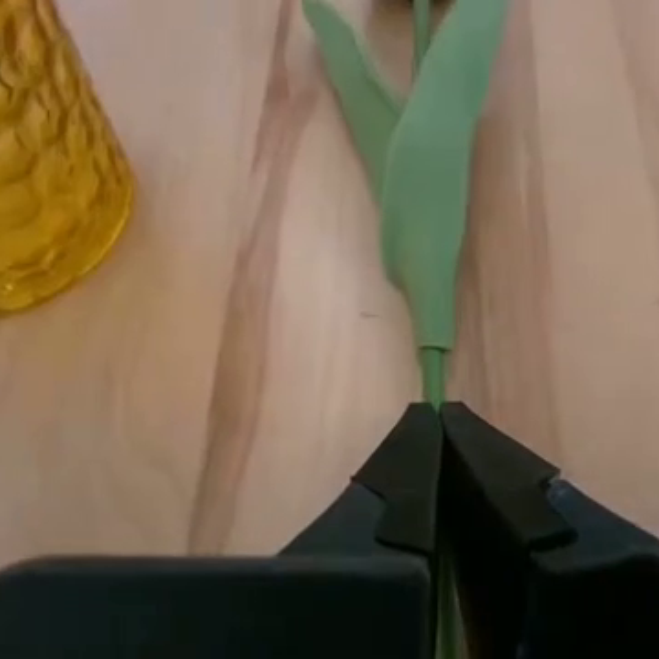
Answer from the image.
Q: In 3D, how far are the fingertips from the thin green stem at <431, 374> in metres?
A: The gap is 0.012 m.
